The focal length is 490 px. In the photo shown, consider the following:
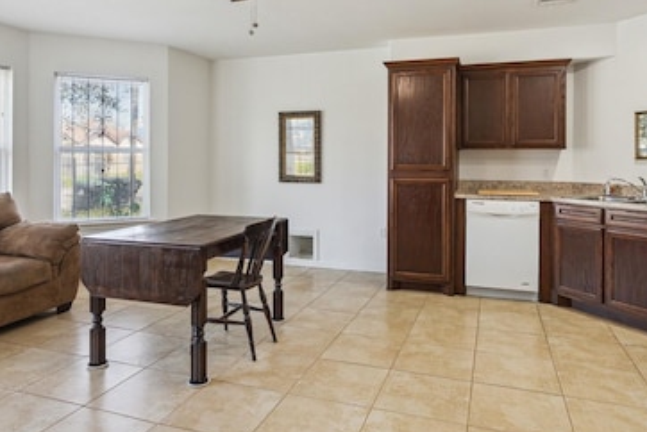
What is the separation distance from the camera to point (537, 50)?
448 cm

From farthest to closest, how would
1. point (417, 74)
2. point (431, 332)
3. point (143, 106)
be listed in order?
1. point (143, 106)
2. point (417, 74)
3. point (431, 332)

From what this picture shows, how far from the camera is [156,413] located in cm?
260

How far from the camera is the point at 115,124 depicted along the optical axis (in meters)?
5.35

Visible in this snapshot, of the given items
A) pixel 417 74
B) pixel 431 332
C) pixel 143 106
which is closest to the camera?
pixel 431 332

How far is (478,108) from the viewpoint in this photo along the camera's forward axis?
15.2 ft

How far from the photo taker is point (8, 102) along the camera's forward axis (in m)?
4.70

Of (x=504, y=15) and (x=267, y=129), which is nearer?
(x=504, y=15)

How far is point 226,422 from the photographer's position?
2.52 meters

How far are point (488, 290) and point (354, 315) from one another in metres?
1.35

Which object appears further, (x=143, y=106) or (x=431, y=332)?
(x=143, y=106)

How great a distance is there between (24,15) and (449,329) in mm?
4478

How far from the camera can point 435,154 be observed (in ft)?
14.8

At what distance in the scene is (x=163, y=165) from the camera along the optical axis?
554 centimetres

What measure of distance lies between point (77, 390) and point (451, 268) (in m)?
3.12

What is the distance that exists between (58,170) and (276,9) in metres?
2.92

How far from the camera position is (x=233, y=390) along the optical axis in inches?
112

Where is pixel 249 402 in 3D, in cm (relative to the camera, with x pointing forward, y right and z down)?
(271, -39, 95)

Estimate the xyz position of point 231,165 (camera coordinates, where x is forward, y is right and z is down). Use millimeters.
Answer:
(6202, -1171, -678)

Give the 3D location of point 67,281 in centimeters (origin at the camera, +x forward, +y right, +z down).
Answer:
(410, -208, 50)

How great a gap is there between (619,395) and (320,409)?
5.29 feet

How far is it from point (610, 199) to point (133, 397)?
12.3 ft

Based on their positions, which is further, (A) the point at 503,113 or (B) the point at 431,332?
(A) the point at 503,113
